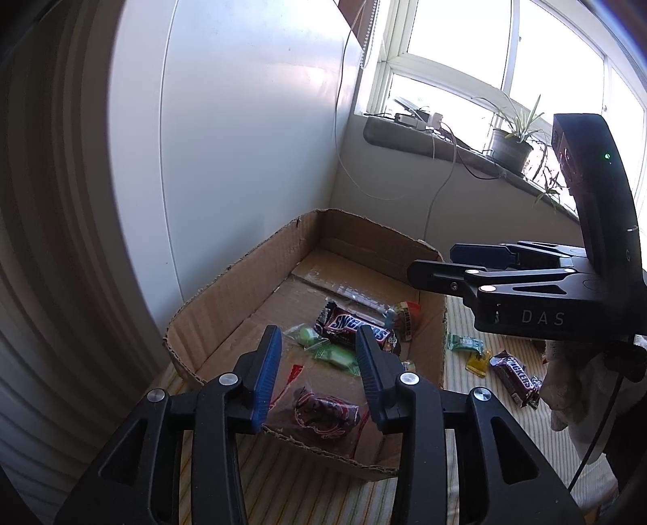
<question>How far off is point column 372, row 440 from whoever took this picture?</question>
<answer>0.147 m.</answer>
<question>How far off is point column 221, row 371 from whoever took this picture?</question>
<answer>0.173 m.</answer>
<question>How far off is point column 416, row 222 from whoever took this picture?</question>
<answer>0.682 m.</answer>
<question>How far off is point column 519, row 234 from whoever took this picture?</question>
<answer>0.582 m.</answer>
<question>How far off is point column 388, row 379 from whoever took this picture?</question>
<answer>0.077 m.</answer>
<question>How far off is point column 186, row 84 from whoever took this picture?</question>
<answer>0.105 m.</answer>
